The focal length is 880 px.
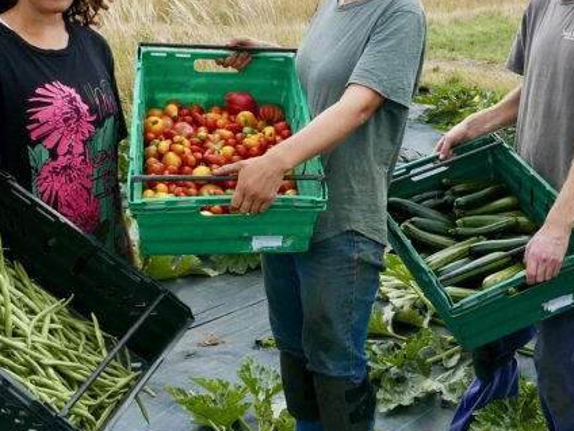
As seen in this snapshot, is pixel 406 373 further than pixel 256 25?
No

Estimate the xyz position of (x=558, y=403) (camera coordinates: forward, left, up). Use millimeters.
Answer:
(2743, -848, -584)

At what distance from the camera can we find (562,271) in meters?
2.52

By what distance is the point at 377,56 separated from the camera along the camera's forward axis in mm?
2483

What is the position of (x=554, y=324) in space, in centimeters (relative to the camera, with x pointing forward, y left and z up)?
(272, -83, -34)

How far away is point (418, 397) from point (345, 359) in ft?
3.67

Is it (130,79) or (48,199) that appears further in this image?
(130,79)

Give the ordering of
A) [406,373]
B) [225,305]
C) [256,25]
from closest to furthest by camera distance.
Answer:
1. [406,373]
2. [225,305]
3. [256,25]

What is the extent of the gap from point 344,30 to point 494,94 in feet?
21.4

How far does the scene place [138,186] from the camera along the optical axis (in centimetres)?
242

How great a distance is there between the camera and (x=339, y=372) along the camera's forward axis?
2796 millimetres

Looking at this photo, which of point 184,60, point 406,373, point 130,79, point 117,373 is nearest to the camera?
point 117,373

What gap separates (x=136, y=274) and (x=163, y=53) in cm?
99

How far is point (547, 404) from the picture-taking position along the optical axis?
279 centimetres

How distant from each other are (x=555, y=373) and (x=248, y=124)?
1305 mm

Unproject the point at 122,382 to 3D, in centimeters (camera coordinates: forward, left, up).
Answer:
(246, 43, -44)

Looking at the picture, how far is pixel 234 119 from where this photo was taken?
3080 mm

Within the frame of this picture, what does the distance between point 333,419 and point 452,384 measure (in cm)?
104

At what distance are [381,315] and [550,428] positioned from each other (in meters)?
1.44

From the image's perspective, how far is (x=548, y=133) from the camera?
9.21 feet

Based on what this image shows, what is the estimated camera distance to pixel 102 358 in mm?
2532

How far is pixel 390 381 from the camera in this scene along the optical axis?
382 centimetres
